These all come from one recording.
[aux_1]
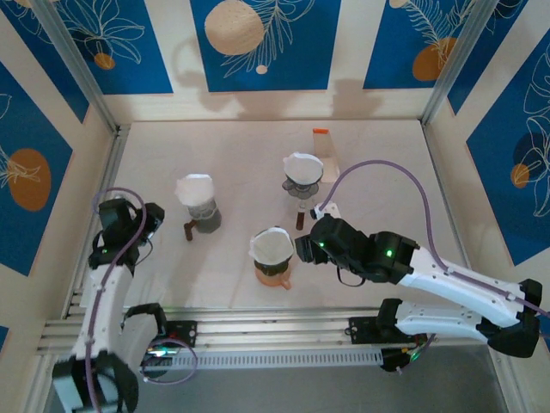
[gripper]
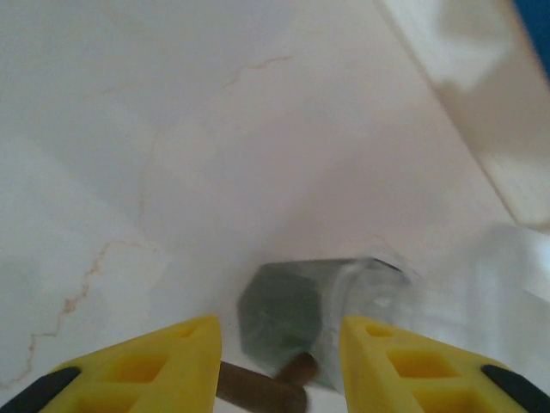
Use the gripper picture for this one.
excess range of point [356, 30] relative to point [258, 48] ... 4 in
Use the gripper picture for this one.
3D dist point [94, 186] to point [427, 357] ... 8 in
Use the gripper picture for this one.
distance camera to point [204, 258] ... 10 in
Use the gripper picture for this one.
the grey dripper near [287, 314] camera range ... 9 in
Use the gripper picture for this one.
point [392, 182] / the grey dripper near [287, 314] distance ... 10 in
